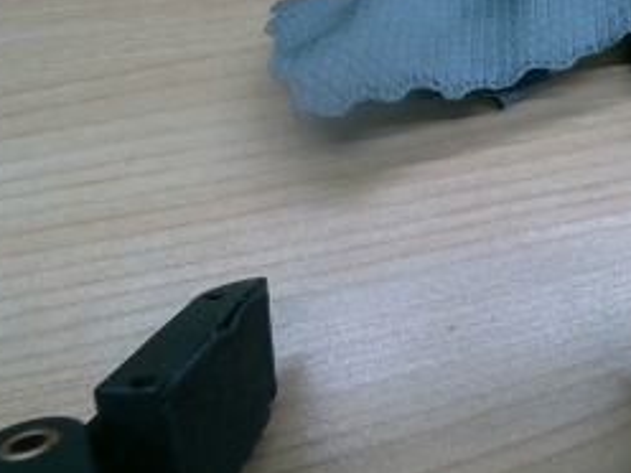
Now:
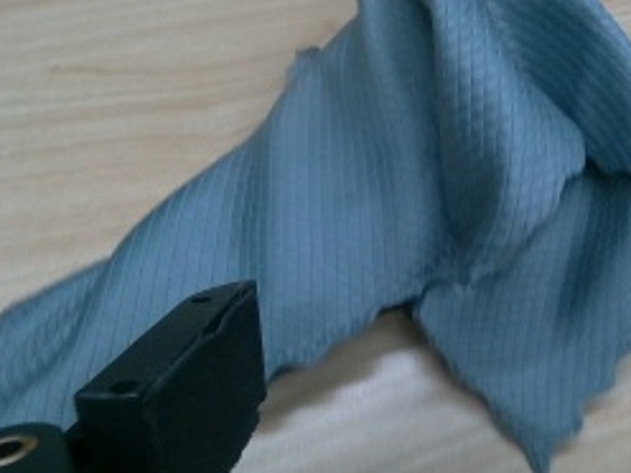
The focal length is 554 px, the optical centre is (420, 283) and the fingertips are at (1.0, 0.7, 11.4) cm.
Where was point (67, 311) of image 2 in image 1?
[331, 5]
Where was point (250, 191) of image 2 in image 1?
out of view
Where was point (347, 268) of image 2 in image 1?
out of view
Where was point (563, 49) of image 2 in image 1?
out of view
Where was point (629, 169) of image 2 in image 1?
out of view
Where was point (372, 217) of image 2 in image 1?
out of view
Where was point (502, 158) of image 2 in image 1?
out of view
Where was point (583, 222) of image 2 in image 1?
out of view
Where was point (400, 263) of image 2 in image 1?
out of view
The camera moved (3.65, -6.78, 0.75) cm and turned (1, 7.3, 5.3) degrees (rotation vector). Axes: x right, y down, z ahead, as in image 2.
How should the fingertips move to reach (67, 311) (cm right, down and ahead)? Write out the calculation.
Same point in image 1: (331, 5)
Lens distortion: small
With the camera's turn undone = (331, 5) rotated by (-1, -7.3, -5.3) degrees = (232, 21)
Shift in y = 21 − 311 = -290 px
Pixels from centre = 21 − 283 = -262 px
Depth = (focal length × move down − pixels from centre × move ahead) ÷ shift = (554 × (-6.78) − (-262) × 0.75) ÷ (-290) = (-3756.12 − (-196.5)) ÷ (-290) = -3559.62 ÷ (-290) = 12.3 cm
Right of the camera = (x − centre x) × depth ÷ focal length = (67 − 420) × 12.3 ÷ 554 = -7.8 cm
Down from the camera = (y − centre y) × depth ÷ focal length = (311 − 283) × 12.3 ÷ 554 = 0.6 cm
Offset = (right, down, depth) − fingertips = (-7.8, 0.6, 12.3) − (1.0, 0.7, 11.4) = (-8.8, -0.1, 0.9) cm
Would the fingertips close on that exact spot? no
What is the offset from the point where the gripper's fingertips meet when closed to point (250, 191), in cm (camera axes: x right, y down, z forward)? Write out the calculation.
Same point in image 1: out of view, so can't triangulate
Depth by eye ≈ 14.3 cm
Right of the camera = (x − centre x) × depth ÷ focal length = (250 − 420) × 14.3 ÷ 554 = -4.4 cm
Down from the camera = (y − centre y) × depth ÷ focal length = (191 − 283) × 14.3 ÷ 554 = -2.4 cm
Offset = (right, down, depth) − fingertips = (-4.4, -2.4, 14.3) − (1.0, 0.7, 11.4) = (-5.4, -3.1, 2.9) cm
Would the fingertips close on that exact spot? no
